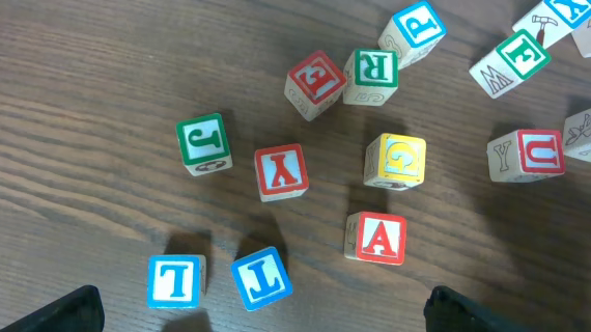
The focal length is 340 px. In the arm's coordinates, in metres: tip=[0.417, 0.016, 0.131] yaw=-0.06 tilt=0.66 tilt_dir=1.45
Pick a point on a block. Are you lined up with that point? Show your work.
Block: at (315, 84)
Where the gripper would land, going straight down: (251, 280)
Offset right in the picture ~ 0.042 m
Offset up in the picture ~ 0.126 m
Picture right, in the arm's axes = (cos(yaw), sin(yaw)) = (cos(-0.06), sin(-0.06)) = (0.998, -0.060)
Picture up, in the arm's axes = (-sin(yaw), cos(yaw)) = (0.060, 0.998)
Move = offset right * picture right + offset up * picture up = 0.042 * (0.998, -0.060) + 0.126 * (0.060, 0.998) = (0.049, 0.123) m
Target = tip + move = (0.417, 0.016) + (0.049, 0.123) = (0.466, 0.139) m
Length of the move = sqrt(0.049**2 + 0.123**2) = 0.132 m
Lined up (within 0.02 m)? 0.132 >= 0.02, so no
